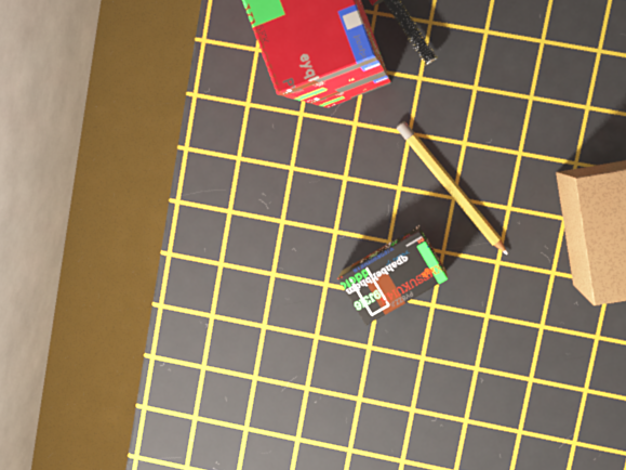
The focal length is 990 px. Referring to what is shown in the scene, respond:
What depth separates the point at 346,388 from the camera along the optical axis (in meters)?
0.811

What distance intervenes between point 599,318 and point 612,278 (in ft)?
0.347

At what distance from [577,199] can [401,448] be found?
261 millimetres

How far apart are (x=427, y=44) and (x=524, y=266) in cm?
19.0

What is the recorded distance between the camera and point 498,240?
77.8 centimetres

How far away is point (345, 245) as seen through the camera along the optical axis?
2.622 ft

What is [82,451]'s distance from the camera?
4.859 feet

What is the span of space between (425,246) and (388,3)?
188 millimetres

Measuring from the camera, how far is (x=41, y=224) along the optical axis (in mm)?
1344

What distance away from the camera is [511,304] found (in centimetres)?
79.0

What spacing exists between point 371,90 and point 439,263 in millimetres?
146

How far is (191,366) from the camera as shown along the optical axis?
2.701 feet

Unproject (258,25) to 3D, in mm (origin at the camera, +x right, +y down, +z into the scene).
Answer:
(-28, -107, 507)

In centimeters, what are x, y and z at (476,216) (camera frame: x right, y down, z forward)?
(12.8, -1.5, 77.8)

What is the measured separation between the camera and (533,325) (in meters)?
0.790

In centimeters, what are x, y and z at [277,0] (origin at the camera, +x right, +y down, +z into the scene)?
(-1.8, -11.9, 50.5)

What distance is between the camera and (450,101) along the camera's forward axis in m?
0.779
